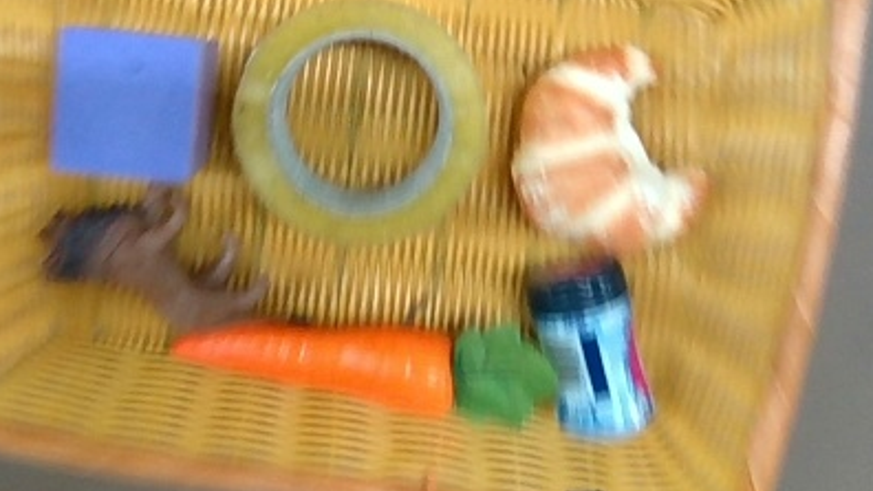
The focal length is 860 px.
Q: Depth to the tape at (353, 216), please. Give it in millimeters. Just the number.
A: 387
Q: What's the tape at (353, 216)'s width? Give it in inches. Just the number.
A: 4.4
